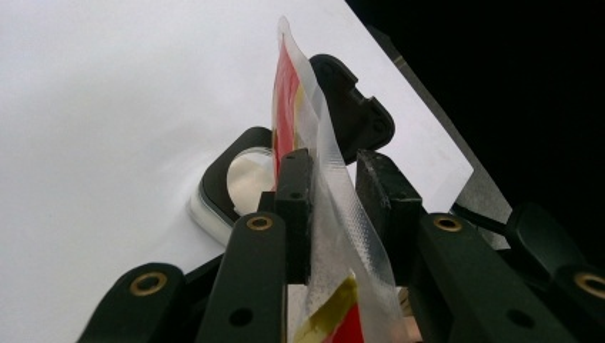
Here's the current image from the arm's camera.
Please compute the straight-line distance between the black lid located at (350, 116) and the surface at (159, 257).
They're about 191 mm apart.
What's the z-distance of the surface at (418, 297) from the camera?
Its depth is about 76 mm.
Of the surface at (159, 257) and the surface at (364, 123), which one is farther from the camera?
the surface at (159, 257)
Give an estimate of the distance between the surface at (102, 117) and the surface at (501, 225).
Close to 1407 mm.
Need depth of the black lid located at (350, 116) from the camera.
Depth: 197 mm.
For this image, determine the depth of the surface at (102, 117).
I'd estimate 263 mm.
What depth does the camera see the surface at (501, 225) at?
1243 mm or so.
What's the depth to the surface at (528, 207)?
It's 393 mm away.
